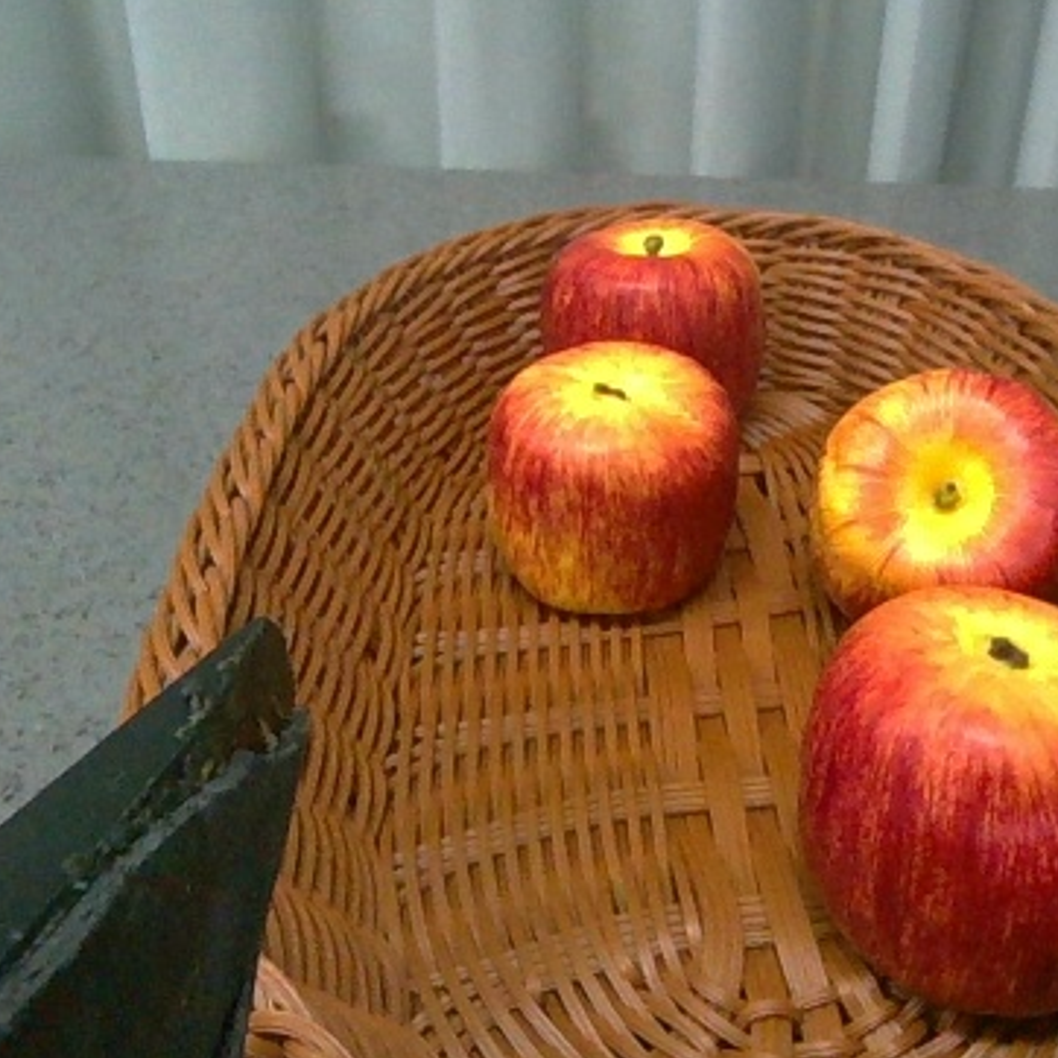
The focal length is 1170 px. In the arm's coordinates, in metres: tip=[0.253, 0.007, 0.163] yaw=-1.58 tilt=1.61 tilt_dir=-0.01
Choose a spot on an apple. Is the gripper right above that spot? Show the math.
Apple: at (995, 805)
Where the gripper would land: below the image
Error right in the image ~ 0.049 m
Error up in the image ~ 0.055 m
Image right, in the arm's axes = (cos(yaw), sin(yaw)) = (cos(-1.58), sin(-1.58)) = (-0.009, -1.000)
Image up, in the arm's axes = (-sin(yaw), cos(yaw)) = (1.000, -0.009)
Move = error right * image right + error up * image up = 0.049 * (-0.009, -1.000) + 0.055 * (1.000, -0.009) = (0.055, -0.049) m
Target = tip + move = (0.253, 0.007) + (0.055, -0.049) = (0.308, -0.042) m
Length of the move = sqrt(0.055**2 + (-0.049)**2) = 0.074 m
Lined up (within 0.02 m)? 0.074 >= 0.02, so no
